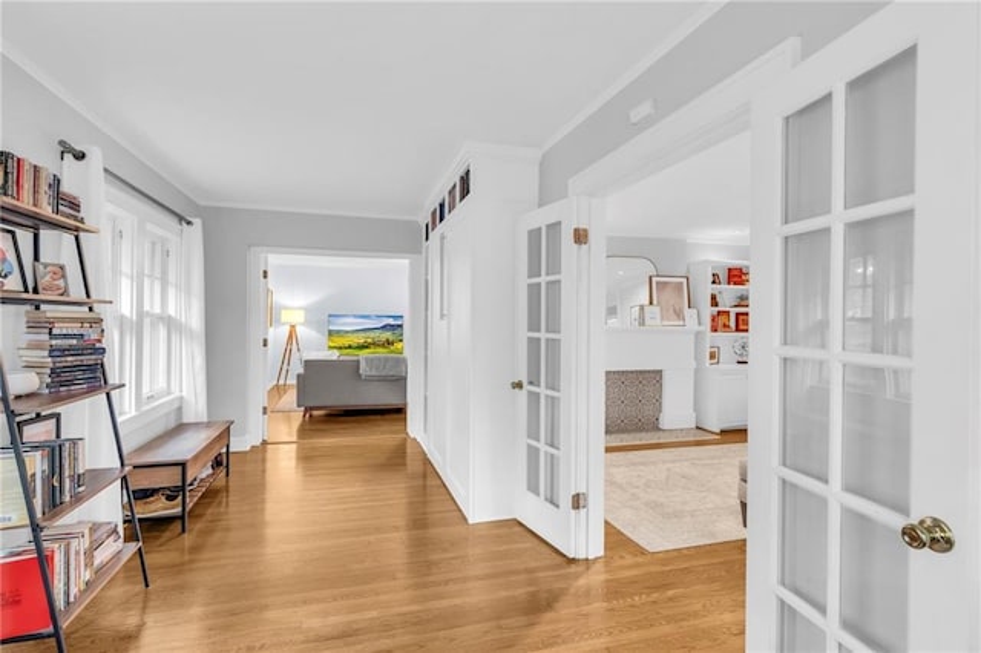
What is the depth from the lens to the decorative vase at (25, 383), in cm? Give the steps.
Edges: (7, 383), (40, 383)
Actual size across the view ≈ 13.2 cm
Apparent size = 40 - 7 = 33 px
Focal length ≈ 490 px
Distance from the camera = focal length * actual size / apparent size = 490 * 13.2 / 33 = 196.0 cm
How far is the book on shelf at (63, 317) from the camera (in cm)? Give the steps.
Edges: (24, 316), (102, 316)
Actual size across the view ≈ 33.6 cm
Apparent size = 102 - 24 = 78 px
Distance from the camera = focal length * actual size / apparent size = 490 * 33.6 / 78 = 211.1 cm
